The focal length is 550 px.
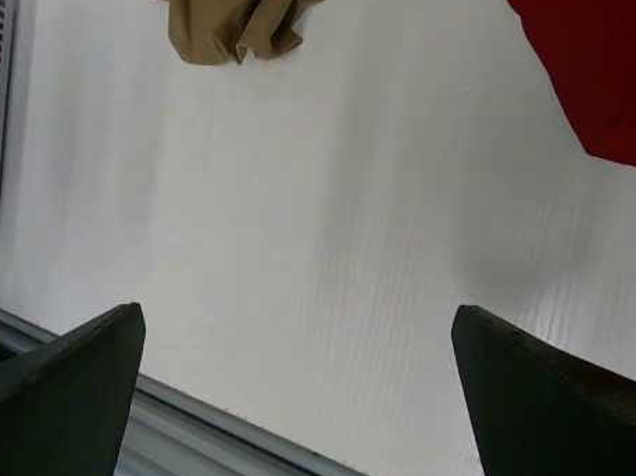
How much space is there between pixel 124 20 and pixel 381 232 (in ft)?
0.992

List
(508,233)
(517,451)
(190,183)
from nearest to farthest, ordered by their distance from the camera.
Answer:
(517,451), (508,233), (190,183)

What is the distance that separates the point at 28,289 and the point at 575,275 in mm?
495

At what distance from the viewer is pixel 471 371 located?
0.143 m

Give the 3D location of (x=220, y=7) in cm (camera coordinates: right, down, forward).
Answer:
(-7.1, -16.7, 39.2)

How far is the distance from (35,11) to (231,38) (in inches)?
11.04

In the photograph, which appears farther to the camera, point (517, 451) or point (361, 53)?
point (361, 53)

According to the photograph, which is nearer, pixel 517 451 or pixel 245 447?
pixel 517 451

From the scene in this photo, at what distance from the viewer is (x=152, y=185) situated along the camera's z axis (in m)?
0.446

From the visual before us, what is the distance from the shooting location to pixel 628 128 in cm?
27.3

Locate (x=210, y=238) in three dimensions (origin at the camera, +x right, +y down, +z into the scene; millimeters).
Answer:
(-84, -2, 415)

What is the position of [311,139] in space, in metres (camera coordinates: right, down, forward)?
(-0.005, -0.069, 0.371)

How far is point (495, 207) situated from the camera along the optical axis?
311 millimetres

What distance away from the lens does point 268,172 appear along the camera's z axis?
388 mm

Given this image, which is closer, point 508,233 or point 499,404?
point 499,404

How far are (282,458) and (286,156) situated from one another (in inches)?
8.35

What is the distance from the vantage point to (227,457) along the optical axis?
0.373 metres

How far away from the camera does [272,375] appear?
1.266 ft

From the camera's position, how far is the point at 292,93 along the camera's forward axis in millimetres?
377

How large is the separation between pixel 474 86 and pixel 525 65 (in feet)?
0.095

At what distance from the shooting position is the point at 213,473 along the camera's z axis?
372mm

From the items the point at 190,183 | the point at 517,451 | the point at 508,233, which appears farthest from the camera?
the point at 190,183

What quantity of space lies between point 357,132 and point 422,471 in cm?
21.9
